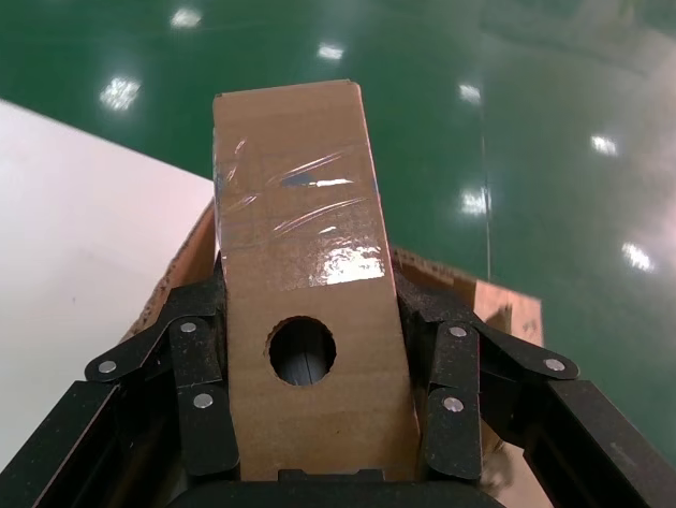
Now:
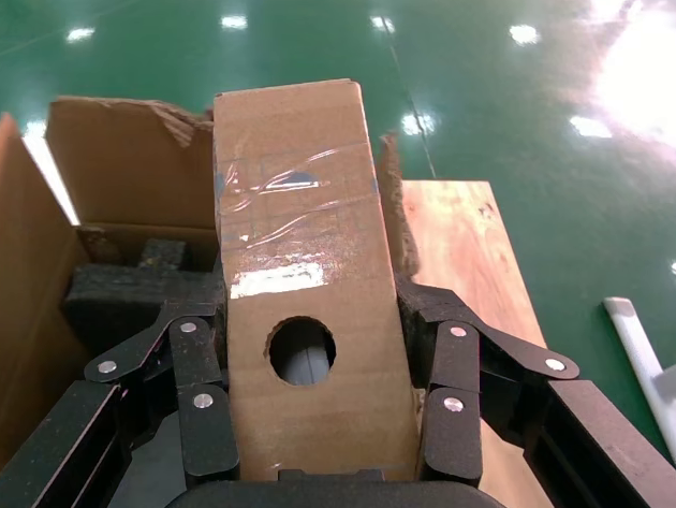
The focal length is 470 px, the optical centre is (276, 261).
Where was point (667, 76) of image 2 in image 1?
out of view
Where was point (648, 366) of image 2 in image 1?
out of view
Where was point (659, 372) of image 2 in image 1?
out of view
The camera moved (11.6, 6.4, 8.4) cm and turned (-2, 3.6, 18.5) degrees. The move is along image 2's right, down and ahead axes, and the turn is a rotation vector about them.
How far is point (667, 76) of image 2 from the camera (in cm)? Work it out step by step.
In image 1: out of view, so can't triangulate
Depth ≈ 172.3 cm
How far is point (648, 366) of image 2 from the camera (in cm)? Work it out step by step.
In image 1: out of view, so can't triangulate
Depth ≈ 109.2 cm
